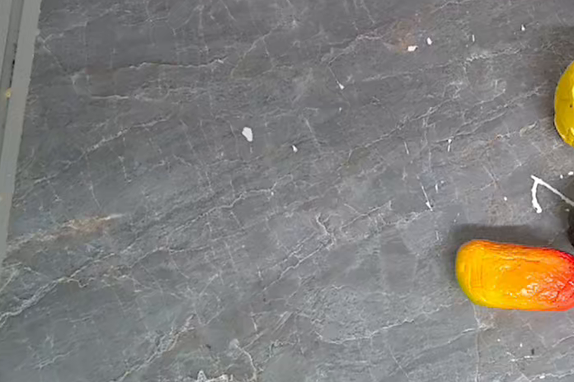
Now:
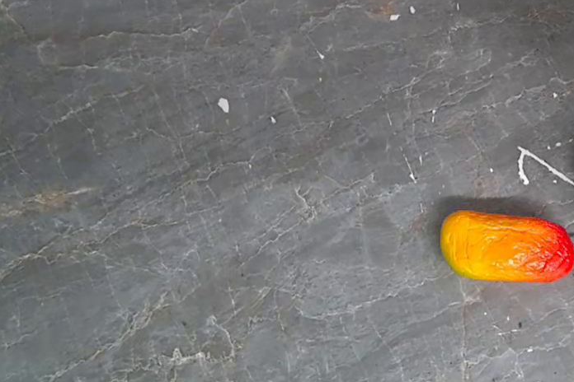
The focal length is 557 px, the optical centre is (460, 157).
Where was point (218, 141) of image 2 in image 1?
[242, 169]
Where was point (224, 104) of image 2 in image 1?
[248, 133]
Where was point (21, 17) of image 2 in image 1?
[56, 49]
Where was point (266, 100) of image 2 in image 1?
[288, 129]
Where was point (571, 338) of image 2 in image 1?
out of view
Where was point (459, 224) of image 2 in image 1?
[474, 253]
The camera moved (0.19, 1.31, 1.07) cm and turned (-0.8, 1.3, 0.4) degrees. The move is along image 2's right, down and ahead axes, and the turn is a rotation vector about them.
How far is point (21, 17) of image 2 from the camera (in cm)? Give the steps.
Same point in image 1: (56, 49)
Lens distortion: small, but non-square pixels can throw off triangulation
Depth ≈ 37.3 cm
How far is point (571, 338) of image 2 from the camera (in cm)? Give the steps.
Same point in image 1: out of view, so can't triangulate
Depth ≈ 35.3 cm
